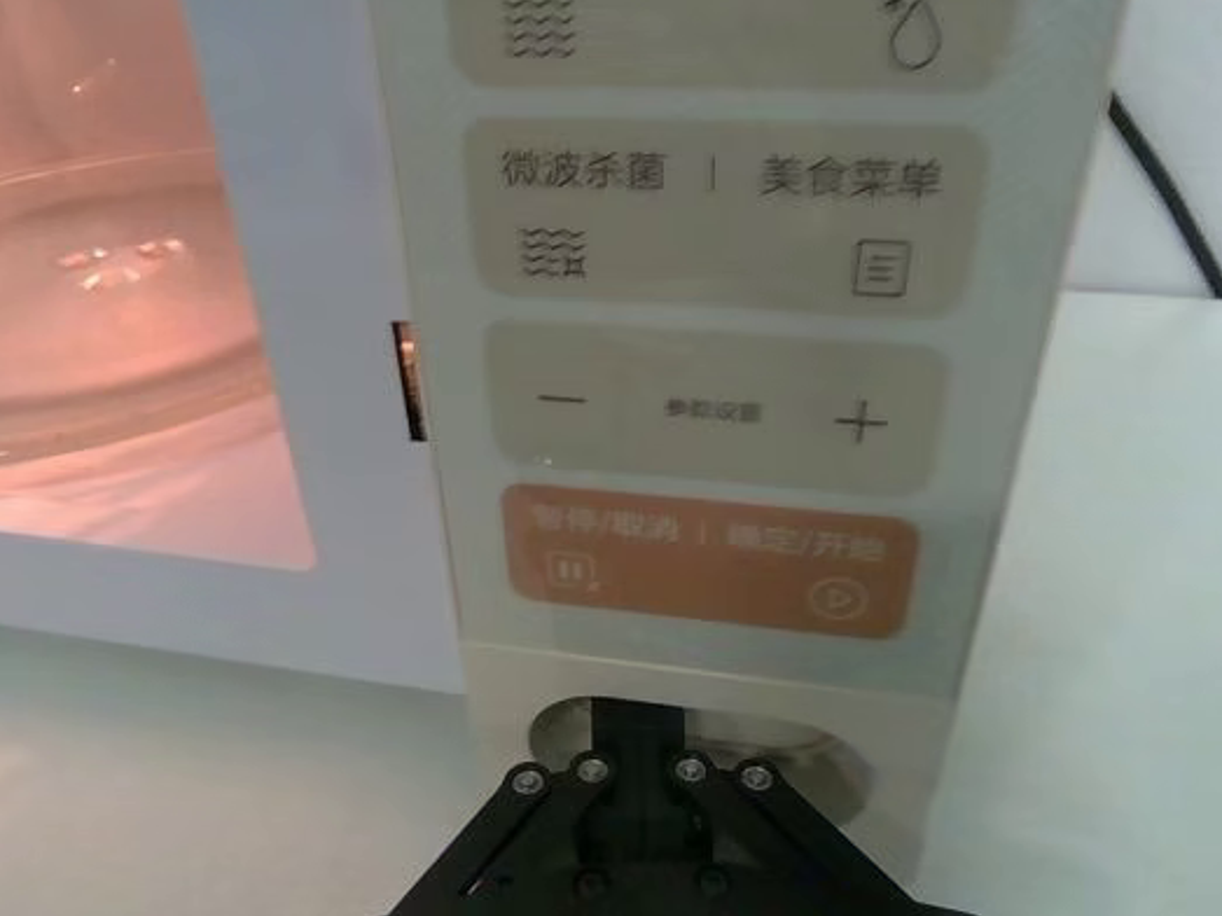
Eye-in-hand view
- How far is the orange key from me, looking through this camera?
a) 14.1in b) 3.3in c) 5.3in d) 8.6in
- c)
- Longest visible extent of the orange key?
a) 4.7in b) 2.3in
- b)
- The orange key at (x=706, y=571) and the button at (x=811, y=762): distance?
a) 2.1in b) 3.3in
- a)
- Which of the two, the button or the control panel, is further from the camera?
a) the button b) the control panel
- a)
